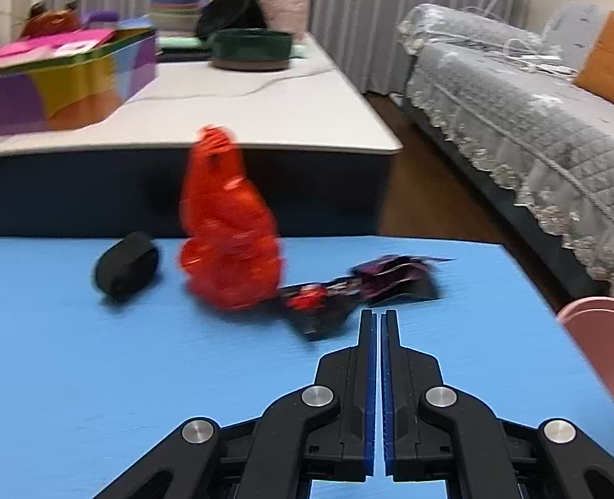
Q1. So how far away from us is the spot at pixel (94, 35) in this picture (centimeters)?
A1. approx. 35.7cm

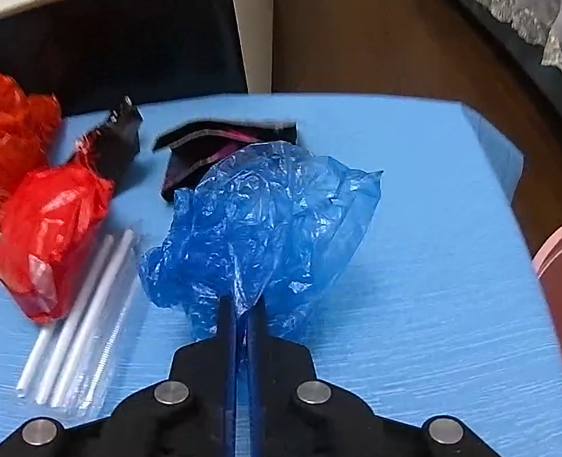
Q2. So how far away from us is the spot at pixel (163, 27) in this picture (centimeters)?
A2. approx. 23.3cm

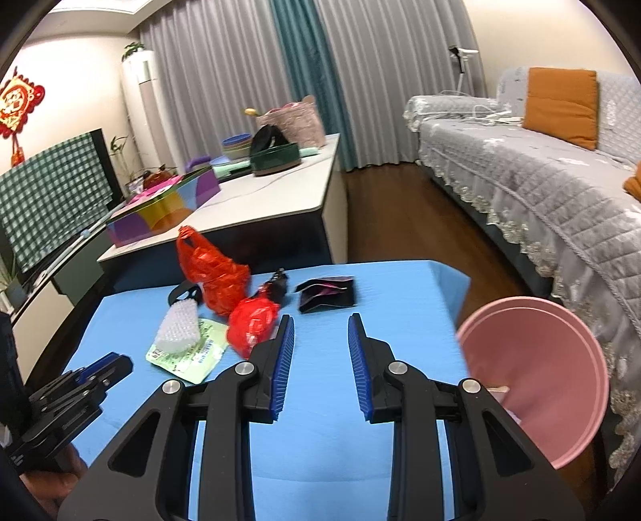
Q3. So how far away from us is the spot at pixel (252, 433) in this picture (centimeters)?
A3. approx. 18.5cm

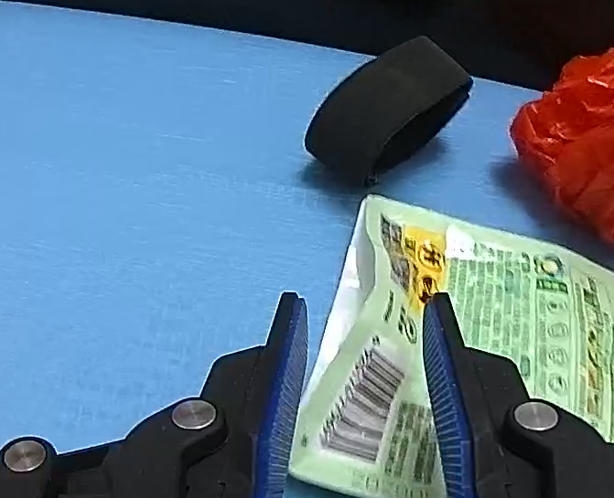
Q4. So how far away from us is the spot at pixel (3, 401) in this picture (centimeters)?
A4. approx. 13.1cm

